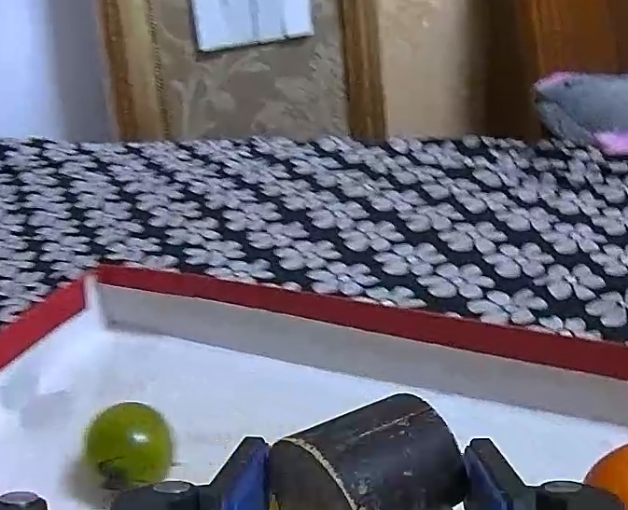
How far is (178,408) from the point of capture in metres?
0.29

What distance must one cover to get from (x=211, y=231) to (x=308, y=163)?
13.7cm

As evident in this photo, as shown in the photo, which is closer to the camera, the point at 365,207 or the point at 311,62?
the point at 365,207

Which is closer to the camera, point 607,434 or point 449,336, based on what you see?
point 607,434

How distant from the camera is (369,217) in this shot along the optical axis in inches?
17.85

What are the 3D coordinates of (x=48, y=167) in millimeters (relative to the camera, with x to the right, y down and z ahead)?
(-264, -88, 656)

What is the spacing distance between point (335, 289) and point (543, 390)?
149 mm

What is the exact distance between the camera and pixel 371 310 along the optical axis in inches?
10.98

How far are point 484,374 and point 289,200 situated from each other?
0.26 meters

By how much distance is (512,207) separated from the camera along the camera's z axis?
0.45 metres

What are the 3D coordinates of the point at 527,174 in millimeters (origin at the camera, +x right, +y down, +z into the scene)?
(157, -60, 496)

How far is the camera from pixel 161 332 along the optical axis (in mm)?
334

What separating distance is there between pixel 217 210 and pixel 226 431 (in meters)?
0.25

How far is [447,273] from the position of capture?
377mm

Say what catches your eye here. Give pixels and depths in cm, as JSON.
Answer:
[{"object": "dark cylinder", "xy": [374, 483], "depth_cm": 12.0}]

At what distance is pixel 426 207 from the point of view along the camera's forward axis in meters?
0.46

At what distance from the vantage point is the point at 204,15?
3.097 feet

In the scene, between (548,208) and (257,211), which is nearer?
(548,208)
